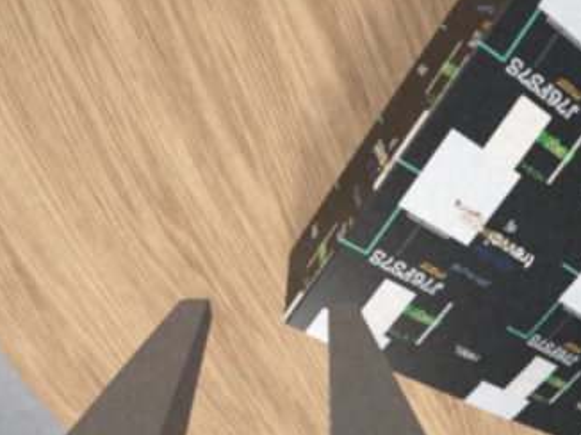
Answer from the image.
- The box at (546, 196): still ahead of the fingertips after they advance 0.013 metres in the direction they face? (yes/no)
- yes
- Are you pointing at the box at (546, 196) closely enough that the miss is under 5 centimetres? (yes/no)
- no
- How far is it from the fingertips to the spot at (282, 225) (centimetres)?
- approximately 7.5 centimetres
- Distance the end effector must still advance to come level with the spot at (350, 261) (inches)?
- approximately 1.2 inches
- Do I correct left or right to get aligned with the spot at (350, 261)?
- right
